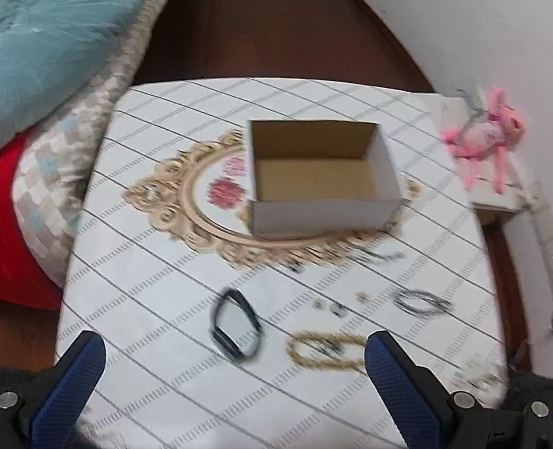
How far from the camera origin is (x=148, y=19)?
67.1 centimetres

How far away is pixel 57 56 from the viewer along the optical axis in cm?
36.8

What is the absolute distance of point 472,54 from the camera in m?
0.851

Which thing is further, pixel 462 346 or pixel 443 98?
pixel 443 98

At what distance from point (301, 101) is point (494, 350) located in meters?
0.470

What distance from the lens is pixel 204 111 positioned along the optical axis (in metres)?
0.465

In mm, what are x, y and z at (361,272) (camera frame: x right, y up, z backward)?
(101, -55, -362)

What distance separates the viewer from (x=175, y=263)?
13.66 inches

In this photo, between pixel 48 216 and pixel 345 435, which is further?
pixel 48 216

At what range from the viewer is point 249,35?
1364mm

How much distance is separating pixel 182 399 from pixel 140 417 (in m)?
0.051

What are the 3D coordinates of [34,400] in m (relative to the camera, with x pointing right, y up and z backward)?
(-0.062, -0.046, -0.055)

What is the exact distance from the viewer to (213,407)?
10.92 inches

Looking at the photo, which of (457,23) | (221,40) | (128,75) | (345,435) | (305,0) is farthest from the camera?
(305,0)

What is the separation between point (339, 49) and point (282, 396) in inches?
60.00

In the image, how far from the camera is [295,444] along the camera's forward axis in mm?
266

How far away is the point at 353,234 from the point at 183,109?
319 mm
